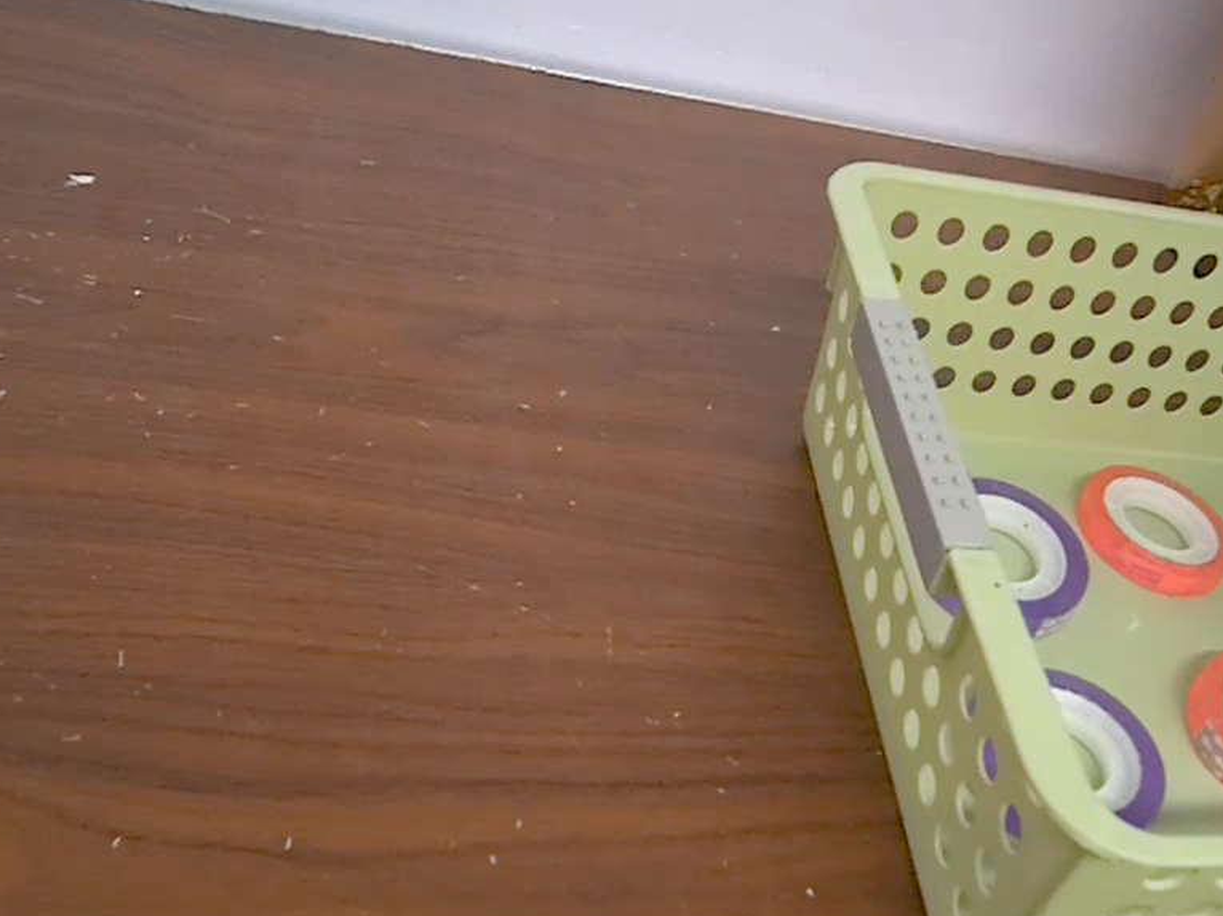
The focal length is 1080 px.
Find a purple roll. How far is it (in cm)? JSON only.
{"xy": [1023, 515], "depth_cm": 34.6}
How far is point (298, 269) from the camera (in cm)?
36.5
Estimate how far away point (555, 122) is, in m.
0.475
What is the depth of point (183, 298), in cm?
34.4
